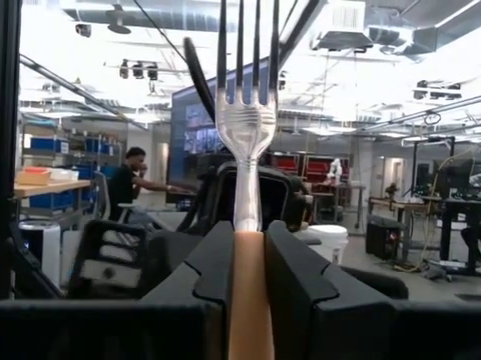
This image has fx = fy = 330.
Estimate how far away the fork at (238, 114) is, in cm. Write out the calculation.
Physical span ≈ 2.0 cm
Endpoints: (216, 114), (275, 116)
Apparent span = √((275 - 216)² + (116 - 114)²) = 59 px
Distance = focal length · physical span / apparent span = 330 · 2.0 / 59 = 11.2 cm
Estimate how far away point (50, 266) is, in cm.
125.2
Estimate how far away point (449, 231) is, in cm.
459.5
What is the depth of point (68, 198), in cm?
387.0
